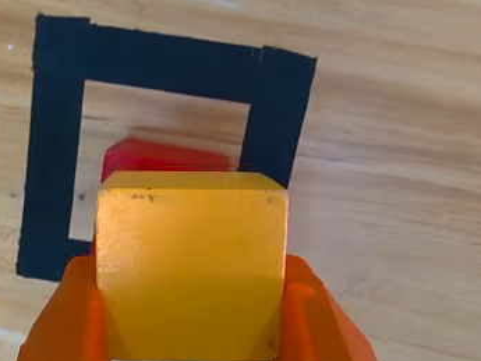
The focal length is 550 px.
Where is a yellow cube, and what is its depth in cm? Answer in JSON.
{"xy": [190, 241], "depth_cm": 11.8}
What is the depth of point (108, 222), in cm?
11.6
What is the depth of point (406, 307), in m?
0.215
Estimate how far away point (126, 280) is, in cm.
12.0
